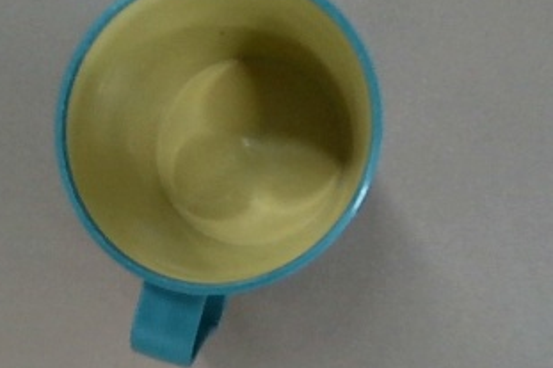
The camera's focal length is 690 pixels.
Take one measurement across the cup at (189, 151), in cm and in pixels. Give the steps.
Physical size: about 8.3 cm
Endpoints: (92, 236), (346, 18)
Size in pixels = sqrt((346 - 92)^2 + (236 - 18)^2) = 335 px
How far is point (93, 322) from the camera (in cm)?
27.5
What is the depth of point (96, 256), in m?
0.274
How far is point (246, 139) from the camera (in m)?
0.264
